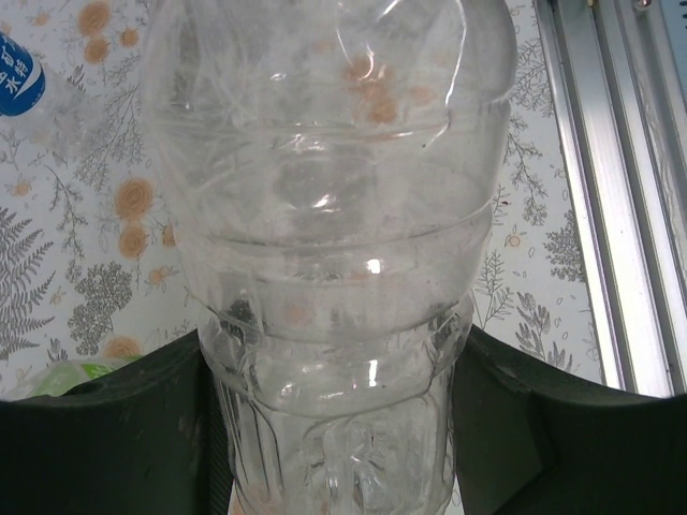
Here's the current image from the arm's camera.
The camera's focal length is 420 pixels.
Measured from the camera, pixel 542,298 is 0.306 m away.
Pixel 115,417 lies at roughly 0.061 m from the camera.
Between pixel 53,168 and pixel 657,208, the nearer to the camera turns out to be pixel 657,208.
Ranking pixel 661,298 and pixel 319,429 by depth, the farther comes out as pixel 661,298.
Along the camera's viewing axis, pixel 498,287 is 0.313 m out.
